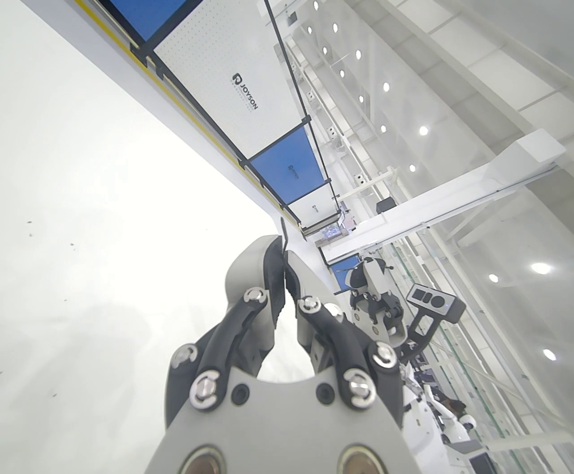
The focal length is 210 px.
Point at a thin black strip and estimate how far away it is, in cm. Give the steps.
Location: (306, 120)
Edges: (255, 157), (310, 117)
Apparent size = √((310 − 255)² + (157 − 117)²) = 68 px
Real size ≈ 70.1 cm
Depth = focal length × real size ÷ apparent size = 210 × 70.1 ÷ 68 = 216.5 cm
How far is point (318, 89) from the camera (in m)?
5.267
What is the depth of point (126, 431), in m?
0.156
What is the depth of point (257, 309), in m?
0.091
